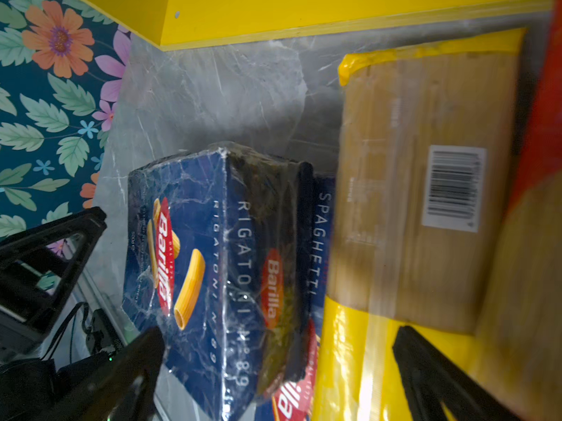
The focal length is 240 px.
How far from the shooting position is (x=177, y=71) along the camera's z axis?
325 millimetres

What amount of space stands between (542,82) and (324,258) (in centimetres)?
13.9

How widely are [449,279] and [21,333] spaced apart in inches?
9.97

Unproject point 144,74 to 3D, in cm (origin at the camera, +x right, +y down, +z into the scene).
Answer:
(-22.0, -20.7, 37.2)

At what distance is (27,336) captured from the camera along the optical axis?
154 millimetres

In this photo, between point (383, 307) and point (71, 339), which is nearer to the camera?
point (383, 307)

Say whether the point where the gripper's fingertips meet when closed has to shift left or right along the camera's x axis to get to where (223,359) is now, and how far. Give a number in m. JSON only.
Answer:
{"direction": "left", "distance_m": 0.027}

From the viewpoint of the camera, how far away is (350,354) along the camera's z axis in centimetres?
13.4

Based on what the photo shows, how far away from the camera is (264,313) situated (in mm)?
129

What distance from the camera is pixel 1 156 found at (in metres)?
0.406

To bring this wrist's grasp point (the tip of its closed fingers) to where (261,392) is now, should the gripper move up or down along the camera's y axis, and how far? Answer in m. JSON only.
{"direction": "down", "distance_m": 0.044}

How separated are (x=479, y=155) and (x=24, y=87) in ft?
2.041

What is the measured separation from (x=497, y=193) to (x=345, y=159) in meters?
0.073

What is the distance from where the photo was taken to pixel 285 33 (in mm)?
222

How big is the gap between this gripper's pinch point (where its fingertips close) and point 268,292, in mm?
36

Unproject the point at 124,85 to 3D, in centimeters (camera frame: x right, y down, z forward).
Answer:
(-27.6, -20.8, 40.7)

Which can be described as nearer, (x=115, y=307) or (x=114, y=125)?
(x=115, y=307)

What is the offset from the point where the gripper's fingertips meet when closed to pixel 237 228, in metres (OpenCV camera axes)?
(-0.020, -0.039, 0.027)

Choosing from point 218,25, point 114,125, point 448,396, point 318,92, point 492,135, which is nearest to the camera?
point 448,396

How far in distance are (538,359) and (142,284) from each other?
0.249 meters

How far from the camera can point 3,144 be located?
40.2cm

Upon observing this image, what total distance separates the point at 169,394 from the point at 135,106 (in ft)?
1.322

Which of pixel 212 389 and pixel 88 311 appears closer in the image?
pixel 212 389

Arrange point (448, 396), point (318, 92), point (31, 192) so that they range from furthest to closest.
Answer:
point (31, 192) > point (318, 92) > point (448, 396)

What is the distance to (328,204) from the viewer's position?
168mm

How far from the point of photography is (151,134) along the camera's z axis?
1.157 ft

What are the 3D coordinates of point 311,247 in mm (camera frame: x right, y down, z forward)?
(22, 25, 170)
